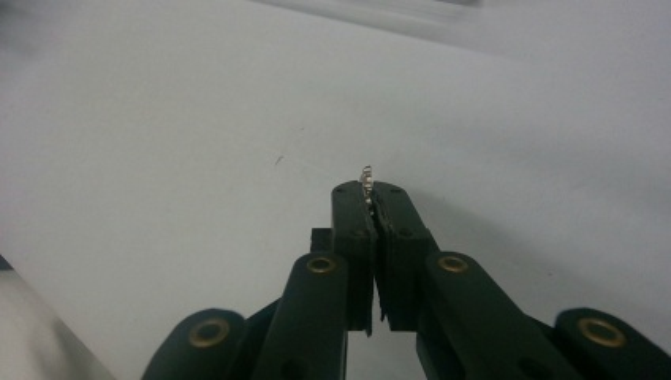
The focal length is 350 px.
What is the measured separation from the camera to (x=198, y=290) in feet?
0.51

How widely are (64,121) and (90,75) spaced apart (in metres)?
0.04

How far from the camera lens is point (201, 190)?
6.86 inches

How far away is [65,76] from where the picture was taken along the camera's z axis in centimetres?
24.9

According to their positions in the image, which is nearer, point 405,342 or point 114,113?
point 405,342

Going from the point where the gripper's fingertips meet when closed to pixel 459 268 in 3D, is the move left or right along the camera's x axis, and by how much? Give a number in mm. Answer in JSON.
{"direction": "right", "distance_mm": 16}

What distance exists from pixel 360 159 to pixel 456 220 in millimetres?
49

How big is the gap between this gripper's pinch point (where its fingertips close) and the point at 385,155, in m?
0.05

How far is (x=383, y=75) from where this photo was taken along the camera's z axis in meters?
0.17

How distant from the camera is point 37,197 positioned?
0.21 meters

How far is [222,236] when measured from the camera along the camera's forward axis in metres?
0.16

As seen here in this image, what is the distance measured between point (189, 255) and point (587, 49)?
0.20m

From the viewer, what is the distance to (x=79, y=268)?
180 millimetres

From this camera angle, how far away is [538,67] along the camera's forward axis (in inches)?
5.71

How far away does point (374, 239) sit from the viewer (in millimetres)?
81

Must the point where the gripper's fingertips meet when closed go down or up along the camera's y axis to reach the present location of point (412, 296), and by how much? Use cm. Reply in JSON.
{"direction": "down", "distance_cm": 1.8}

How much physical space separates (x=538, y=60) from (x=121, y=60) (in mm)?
254

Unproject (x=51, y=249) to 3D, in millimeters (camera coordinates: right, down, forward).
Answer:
(-158, 34, 191)

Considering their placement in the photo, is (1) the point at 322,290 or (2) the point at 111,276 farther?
(2) the point at 111,276

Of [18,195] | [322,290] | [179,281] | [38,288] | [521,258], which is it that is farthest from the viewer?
[18,195]

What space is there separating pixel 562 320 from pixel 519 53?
13.1 cm

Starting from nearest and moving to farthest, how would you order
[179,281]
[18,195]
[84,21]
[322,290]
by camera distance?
[322,290] < [179,281] < [18,195] < [84,21]

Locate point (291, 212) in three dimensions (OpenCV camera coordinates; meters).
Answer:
(-0.019, 0.011, 0.155)

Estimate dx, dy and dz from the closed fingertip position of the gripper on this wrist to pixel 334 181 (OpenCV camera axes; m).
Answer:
(-0.009, -0.010, 0.042)

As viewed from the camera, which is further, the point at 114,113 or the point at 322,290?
the point at 114,113

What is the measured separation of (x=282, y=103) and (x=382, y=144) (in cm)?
6.0

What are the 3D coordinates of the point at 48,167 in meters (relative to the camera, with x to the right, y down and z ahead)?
(-0.183, -0.014, 0.217)
